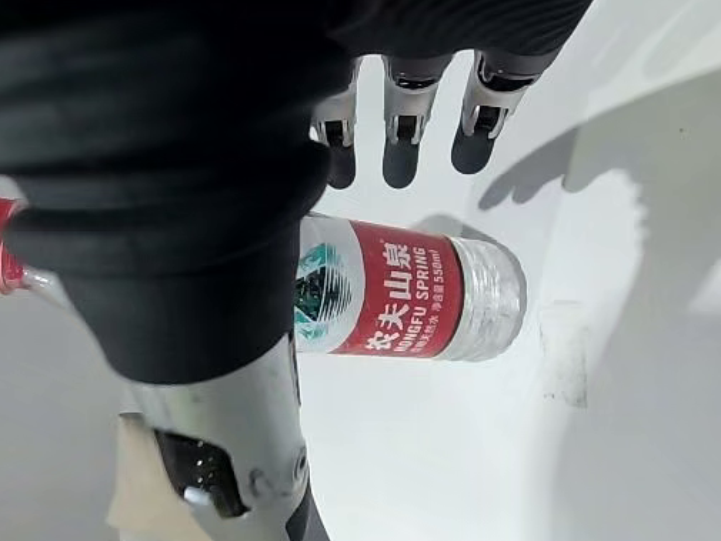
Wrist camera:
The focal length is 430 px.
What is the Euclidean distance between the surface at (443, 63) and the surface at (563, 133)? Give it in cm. 7.7
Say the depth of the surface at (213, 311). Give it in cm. 5.5
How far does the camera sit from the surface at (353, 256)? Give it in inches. 5.5
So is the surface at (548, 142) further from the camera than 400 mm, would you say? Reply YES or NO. NO
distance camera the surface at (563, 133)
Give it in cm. 17.0
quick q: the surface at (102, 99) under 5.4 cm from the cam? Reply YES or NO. YES
